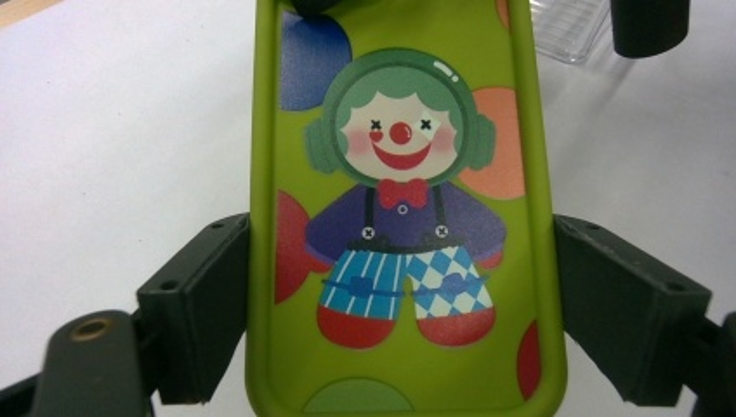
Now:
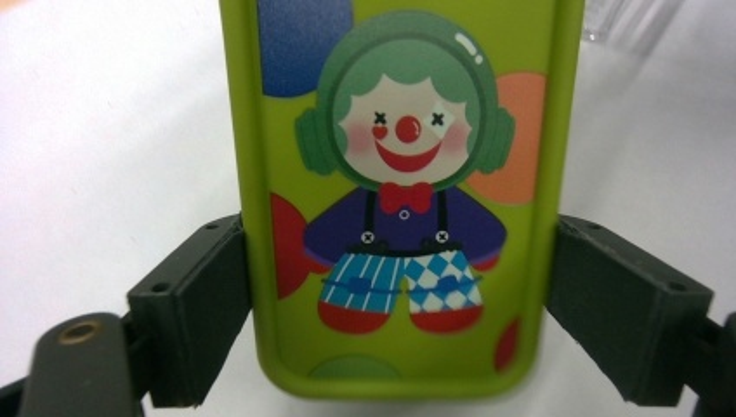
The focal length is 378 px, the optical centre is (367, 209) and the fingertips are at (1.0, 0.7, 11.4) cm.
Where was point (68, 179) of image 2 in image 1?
[79, 184]
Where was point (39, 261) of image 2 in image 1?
[48, 262]
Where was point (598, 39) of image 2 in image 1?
[577, 61]
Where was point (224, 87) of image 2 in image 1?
[228, 100]
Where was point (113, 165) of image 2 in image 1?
[121, 170]
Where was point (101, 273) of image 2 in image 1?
[108, 274]
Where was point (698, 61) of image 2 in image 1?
[669, 83]
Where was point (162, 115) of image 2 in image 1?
[168, 124]
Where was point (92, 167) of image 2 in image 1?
[102, 172]
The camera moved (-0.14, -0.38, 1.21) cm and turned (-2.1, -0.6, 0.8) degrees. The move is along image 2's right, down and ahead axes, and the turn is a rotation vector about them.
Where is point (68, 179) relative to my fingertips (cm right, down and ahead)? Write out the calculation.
Match in image 1: (79, 184)
Lens distortion: small
Corrected for the turn = (79, 184) rotated by (2.1, 0.6, -0.8) degrees = (84, 174)
Shift in x = 84 - 68 = 16 px
Pixels from centre = 84 - 367 = -283 px
Depth = (focal length · move right - pixels from centre · move ahead) / shift = (378 · (-0.14) - (-283) · 1.21) / 16 = (-52.92 - (-342.43)) / 16 = 289.51 / 16 = 18.1 cm
Right of the camera ≈ -14.5 cm
Down from the camera ≈ -1.4 cm
Offset = (right, down, depth) - fingertips = (-14.5, -1.4, 18.1) - (1.0, 0.7, 11.4) = (-15.5, -2.1, 6.7) cm
Between the fingers? no
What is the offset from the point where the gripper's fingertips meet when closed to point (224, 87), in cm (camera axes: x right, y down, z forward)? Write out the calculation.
Match in image 1: (228, 100)
Lens distortion: small
Corrected for the turn = (228, 100) rotated by (2.1, 0.6, -0.8) degrees = (229, 87)
Shift in x = 229 - 224 = 5 px, too small to triangulate
Depth by eye ≈ 22.0 cm
Right of the camera = (x - centre x) · depth / focal length = (224 - 367) · 22.0 / 378 = -8.3 cm
Down from the camera = (y - centre y) · depth / focal length = (87 - 209) · 22.0 / 378 = -7.1 cm
Offset = (right, down, depth) - fingertips = (-8.3, -7.1, 22.0) - (1.0, 0.7, 11.4) = (-9.3, -7.8, 10.6) cm
Between the fingers? no
